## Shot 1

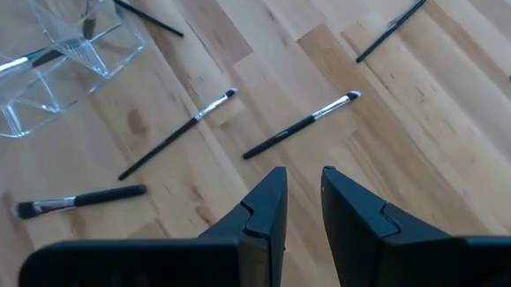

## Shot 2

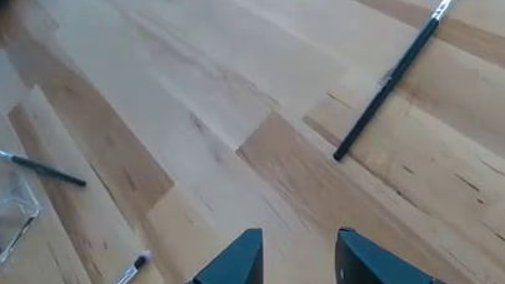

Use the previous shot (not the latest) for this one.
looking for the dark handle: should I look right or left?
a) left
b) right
a) left
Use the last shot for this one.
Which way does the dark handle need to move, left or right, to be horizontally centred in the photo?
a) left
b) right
a) left
